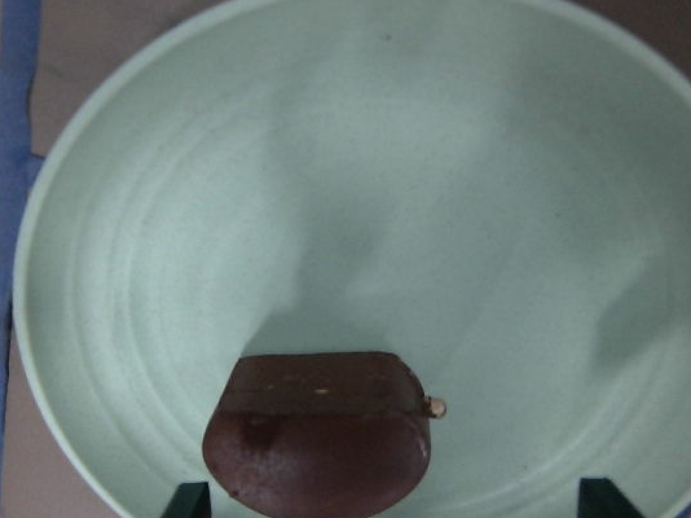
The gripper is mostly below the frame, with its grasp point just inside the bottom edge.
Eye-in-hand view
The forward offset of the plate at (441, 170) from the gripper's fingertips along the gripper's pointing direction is 0.6 centimetres.
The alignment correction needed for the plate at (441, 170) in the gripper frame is 1.4 centimetres right and 8.6 centimetres up.
